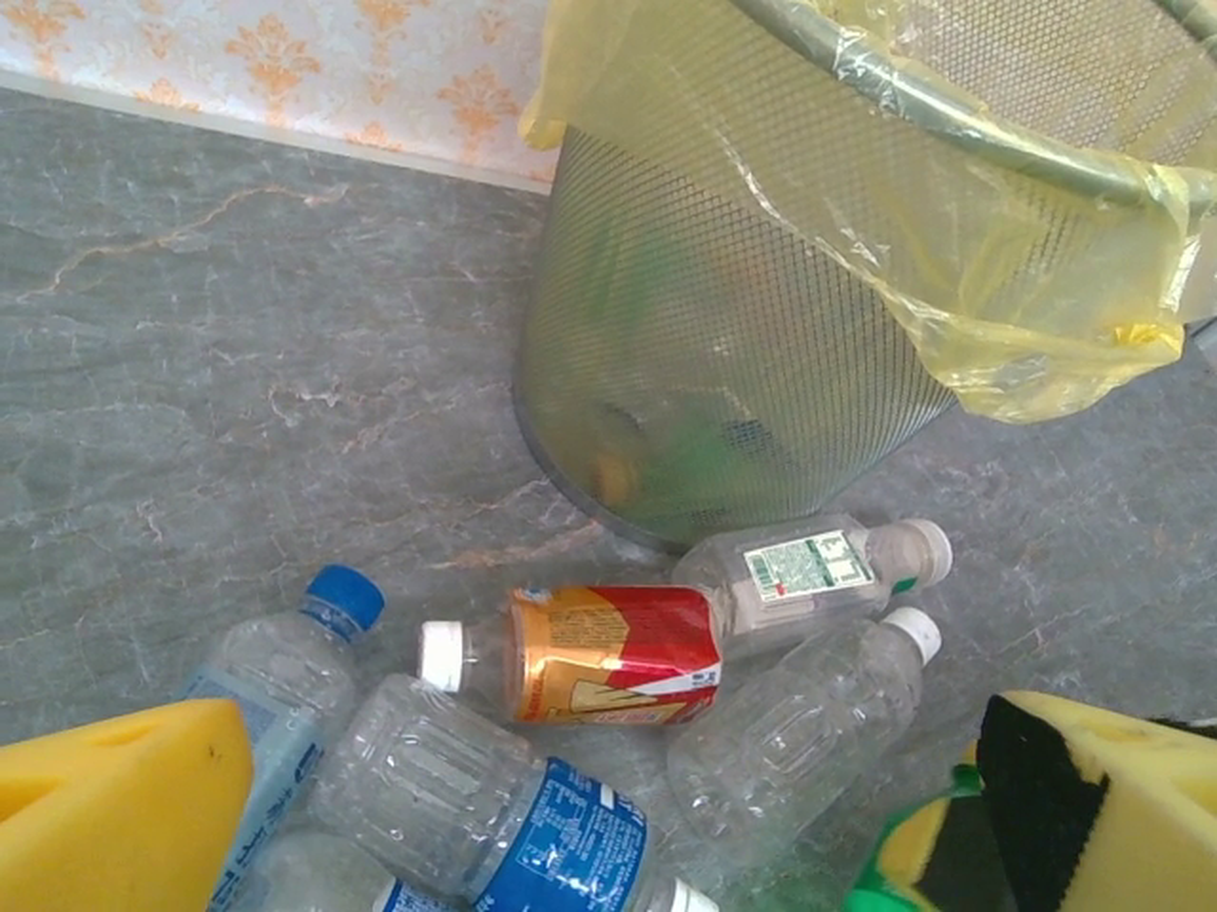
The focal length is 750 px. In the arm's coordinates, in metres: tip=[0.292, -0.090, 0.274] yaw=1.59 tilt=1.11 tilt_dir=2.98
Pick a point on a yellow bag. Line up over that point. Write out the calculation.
Yellow bag: at (1003, 162)
Spot straight below the gripper: (411, 898)
Offset right in the image ≈ 0.099 m
Offset up in the image ≈ 0.145 m
Image right, in the arm's axes = (cos(yaw), sin(yaw)) = (cos(1.59), sin(1.59)) = (-0.019, 1.000)
Image up, in the arm's axes = (-sin(yaw), cos(yaw)) = (-1.000, -0.019)
Move = offset right × image right + offset up × image up = 0.099 × (-0.019, 1.000) + 0.145 × (-1.000, -0.019) = (-0.147, 0.096) m
Target = tip + move = (0.292, -0.090) + (-0.147, 0.096) = (0.145, 0.006) m
Length of the move = √((-0.147)² + 0.096²) = 0.176 m
Lined up to begin with (within 0.02 m)? 0.176 ≥ 0.02, so no
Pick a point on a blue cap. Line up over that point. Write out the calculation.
Blue cap: at (339, 588)
Spot straight below the gripper: (411, 898)
Offset right in the image ≈ -0.047 m
Offset up in the image ≈ 0.114 m
Image right, in the arm's axes = (cos(yaw), sin(yaw)) = (cos(1.59), sin(1.59)) = (-0.019, 1.000)
Image up, in the arm's axes = (-sin(yaw), cos(yaw)) = (-1.000, -0.019)
Move = offset right × image right + offset up × image up = -0.047 × (-0.019, 1.000) + 0.114 × (-1.000, -0.019) = (-0.113, -0.049) m
Target = tip + move = (0.292, -0.090) + (-0.113, -0.049) = (0.179, -0.139) m
Length of the move = √((-0.113)² + (-0.049)²) = 0.123 m
Lined up to begin with (within 0.02 m)? 0.123 ≥ 0.02, so no
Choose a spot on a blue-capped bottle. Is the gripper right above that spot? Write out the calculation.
Blue-capped bottle: at (286, 665)
Spot straight below the gripper: (411, 898)
Offset right in the image ≈ -0.060 m
Offset up in the image ≈ 0.073 m
Image right, in the arm's axes = (cos(yaw), sin(yaw)) = (cos(1.59), sin(1.59)) = (-0.019, 1.000)
Image up, in the arm's axes = (-sin(yaw), cos(yaw)) = (-1.000, -0.019)
Move = offset right × image right + offset up × image up = -0.060 × (-0.019, 1.000) + 0.073 × (-1.000, -0.019) = (-0.072, -0.061) m
Target = tip + move = (0.292, -0.090) + (-0.072, -0.061) = (0.220, -0.151) m
Length of the move = √((-0.072)² + (-0.061)²) = 0.094 m
Lined up (within 0.02 m)? 0.094 ≥ 0.02, so no
